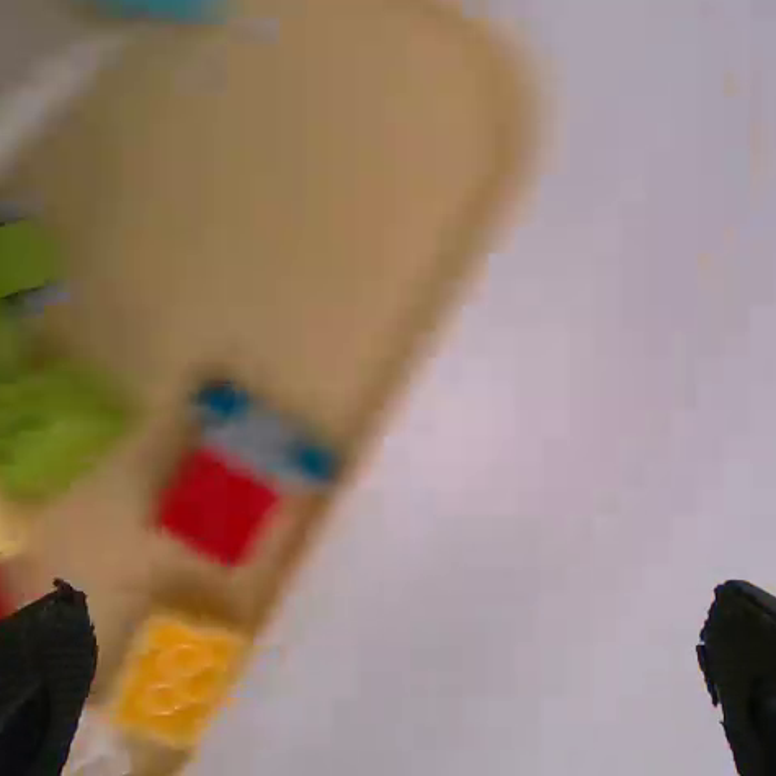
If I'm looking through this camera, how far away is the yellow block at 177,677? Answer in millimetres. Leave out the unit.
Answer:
233
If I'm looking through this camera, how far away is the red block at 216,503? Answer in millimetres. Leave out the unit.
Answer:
210
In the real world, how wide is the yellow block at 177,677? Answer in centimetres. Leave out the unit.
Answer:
4.0
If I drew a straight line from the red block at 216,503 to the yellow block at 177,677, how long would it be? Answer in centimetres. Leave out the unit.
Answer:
7.5
